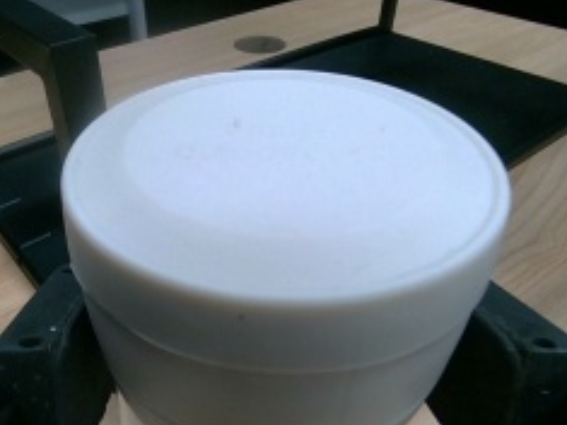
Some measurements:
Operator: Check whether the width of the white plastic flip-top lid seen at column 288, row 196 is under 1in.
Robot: no
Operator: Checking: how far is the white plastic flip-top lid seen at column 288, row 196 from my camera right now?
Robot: roughly 53mm
